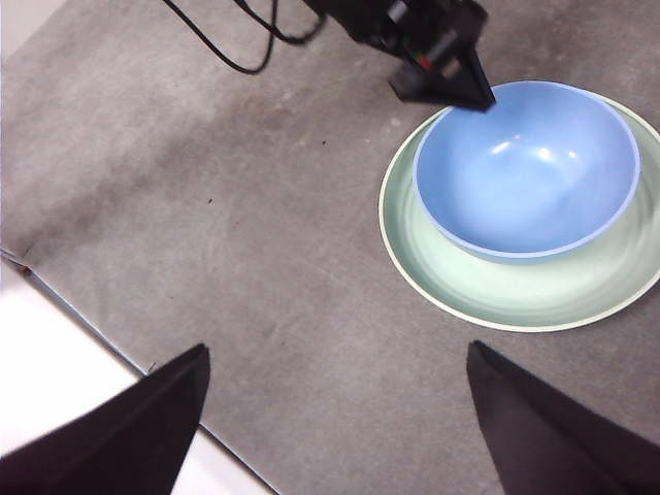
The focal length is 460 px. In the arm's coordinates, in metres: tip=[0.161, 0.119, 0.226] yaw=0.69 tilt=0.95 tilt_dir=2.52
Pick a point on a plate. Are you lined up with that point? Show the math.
Plate: at (516, 294)
Going straight down, the gripper lands at: (446, 454)
Gap right in the picture ≈ 0.059 m
Gap up in the picture ≈ 0.099 m
Picture right, in the arm's axes = (cos(yaw), sin(yaw)) = (cos(0.69), sin(0.69)) = (0.771, 0.637)
Picture up, in the arm's axes = (-sin(yaw), cos(yaw)) = (-0.637, 0.771)
Move = gap right · picture right + gap up · picture up = 0.059 · (0.771, 0.637) + 0.099 · (-0.637, 0.771) = (-0.018, 0.114) m
Goal = tip + move = (0.161, 0.119) + (-0.018, 0.114) = (0.143, 0.233) m
Length of the move = √((-0.018)² + 0.114²) = 0.115 m
Lined up (within 0.02 m)? 0.115 ≥ 0.02, so no
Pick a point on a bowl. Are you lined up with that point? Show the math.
Bowl: at (526, 165)
Going straight down, the gripper lands at: (446, 454)
Gap right in the picture ≈ 0.086 m
Gap up in the picture ≈ 0.204 m
Picture right, in the arm's axes = (cos(yaw), sin(yaw)) = (cos(0.69), sin(0.69)) = (0.771, 0.637)
Picture up, in the arm's axes = (-sin(yaw), cos(yaw)) = (-0.637, 0.771)
Move = gap right · picture right + gap up · picture up = 0.086 · (0.771, 0.637) + 0.204 · (-0.637, 0.771) = (-0.064, 0.212) m
Goal = tip + move = (0.161, 0.119) + (-0.064, 0.212) = (0.097, 0.331) m
Length of the move = √((-0.064)² + 0.212²) = 0.221 m
Lined up (within 0.02 m)? 0.221 ≥ 0.02, so no
